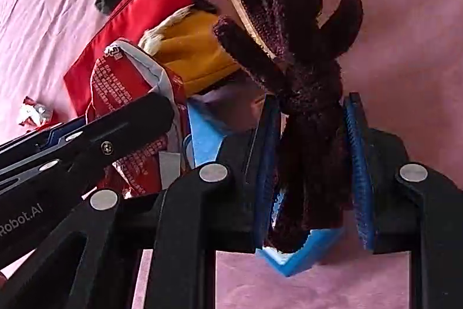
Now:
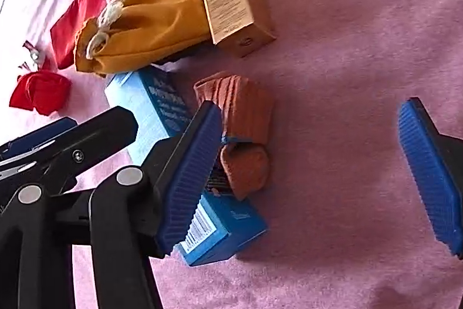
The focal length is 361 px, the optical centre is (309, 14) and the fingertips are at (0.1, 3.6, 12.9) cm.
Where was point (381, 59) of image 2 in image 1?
[420, 52]
